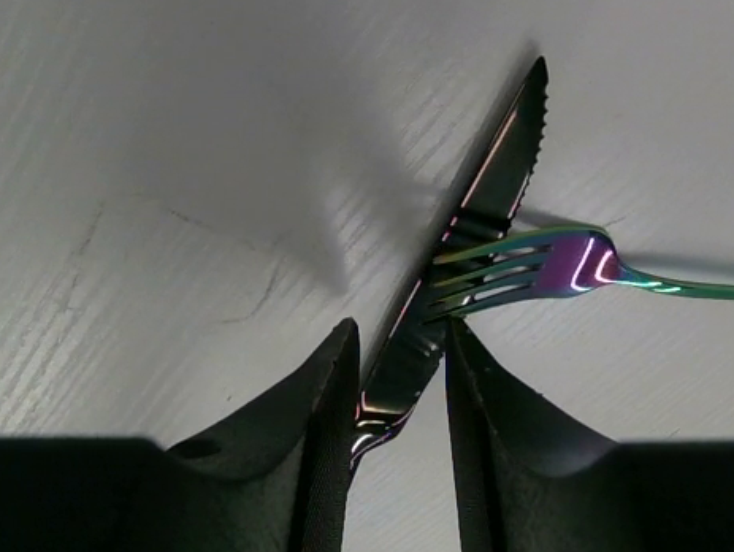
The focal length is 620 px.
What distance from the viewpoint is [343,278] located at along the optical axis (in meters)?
0.154

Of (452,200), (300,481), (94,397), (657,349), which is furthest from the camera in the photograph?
(657,349)

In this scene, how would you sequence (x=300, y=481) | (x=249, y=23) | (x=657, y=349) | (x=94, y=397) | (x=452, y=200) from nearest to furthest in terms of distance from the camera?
(x=300, y=481) → (x=249, y=23) → (x=452, y=200) → (x=94, y=397) → (x=657, y=349)

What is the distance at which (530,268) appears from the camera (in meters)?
0.158

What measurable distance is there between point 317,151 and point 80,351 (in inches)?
3.07

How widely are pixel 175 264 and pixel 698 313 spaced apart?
0.154 meters

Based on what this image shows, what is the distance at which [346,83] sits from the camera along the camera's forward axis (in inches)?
4.82

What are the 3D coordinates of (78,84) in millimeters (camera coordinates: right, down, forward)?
(-53, -35, 115)

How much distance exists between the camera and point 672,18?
12.4 centimetres

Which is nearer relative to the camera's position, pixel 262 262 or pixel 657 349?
pixel 262 262

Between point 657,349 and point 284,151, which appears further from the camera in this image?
point 657,349

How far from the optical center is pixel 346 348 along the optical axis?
12.3 cm

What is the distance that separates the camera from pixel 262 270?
0.487 ft

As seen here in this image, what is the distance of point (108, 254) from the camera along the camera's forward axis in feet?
0.456

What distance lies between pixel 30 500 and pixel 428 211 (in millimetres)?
119

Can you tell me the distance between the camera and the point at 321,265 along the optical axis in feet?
0.493

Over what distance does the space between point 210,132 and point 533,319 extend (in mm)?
102

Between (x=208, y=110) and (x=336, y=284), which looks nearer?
(x=208, y=110)

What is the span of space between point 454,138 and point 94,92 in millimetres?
72

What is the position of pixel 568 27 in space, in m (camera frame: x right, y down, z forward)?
(0.041, -0.051, 0.122)

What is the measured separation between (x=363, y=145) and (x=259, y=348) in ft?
0.207

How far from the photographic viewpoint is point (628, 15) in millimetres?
122

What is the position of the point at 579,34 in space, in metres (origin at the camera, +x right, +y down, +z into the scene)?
(0.044, -0.050, 0.123)
